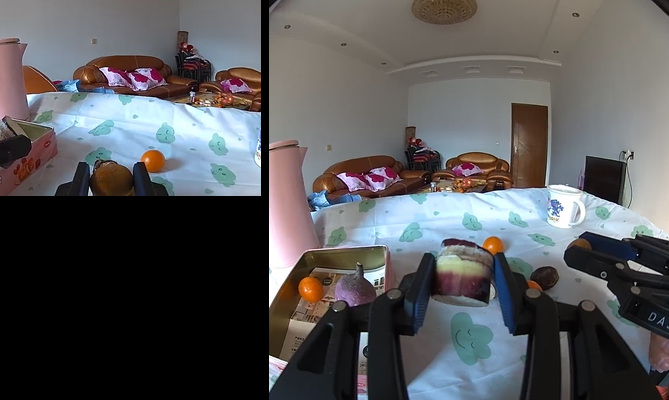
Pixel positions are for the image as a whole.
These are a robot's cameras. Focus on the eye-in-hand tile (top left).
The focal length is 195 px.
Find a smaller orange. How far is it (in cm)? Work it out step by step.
Position in the image: (152, 161)
Edge pixels: (146, 150), (160, 170)
Apparent size = sqrt((160 - 146)^2 + (170 - 150)^2) = 24 px
Physical size: about 3.9 cm
Depth = focal length * physical size / apparent size = 195 * 3.9 / 24 = 31.7 cm
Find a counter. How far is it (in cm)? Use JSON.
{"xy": [202, 128], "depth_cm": 40.3}
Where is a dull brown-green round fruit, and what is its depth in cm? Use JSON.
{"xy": [111, 183], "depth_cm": 10.7}
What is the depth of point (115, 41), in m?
3.24
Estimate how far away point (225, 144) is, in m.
0.37
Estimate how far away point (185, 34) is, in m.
4.22
